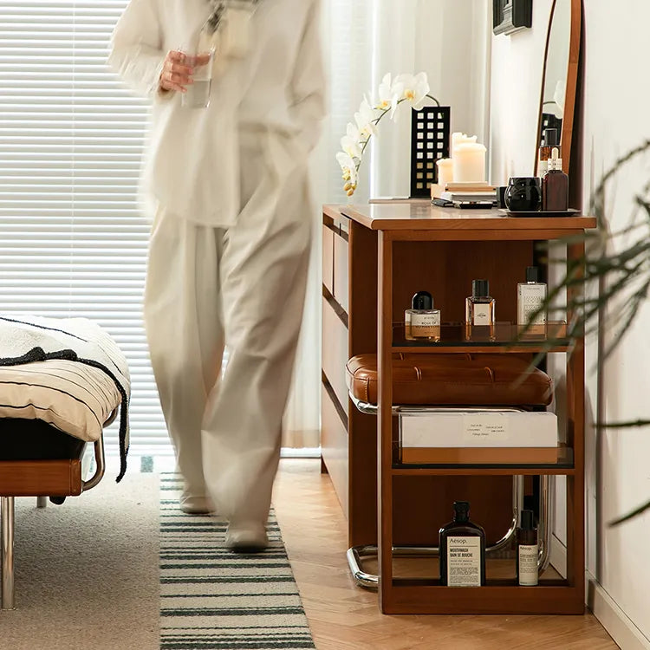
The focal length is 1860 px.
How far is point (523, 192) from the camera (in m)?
3.834
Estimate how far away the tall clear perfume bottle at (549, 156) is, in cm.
397.1
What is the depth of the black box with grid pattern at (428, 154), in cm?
572.4
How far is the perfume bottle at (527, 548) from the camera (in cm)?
388.4
